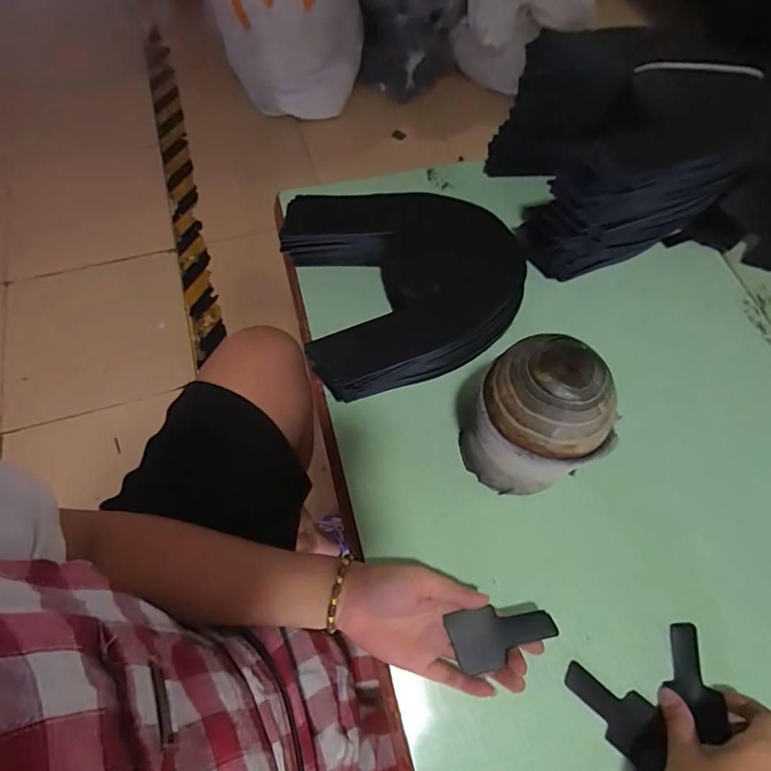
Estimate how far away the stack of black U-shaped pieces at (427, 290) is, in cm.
51.1
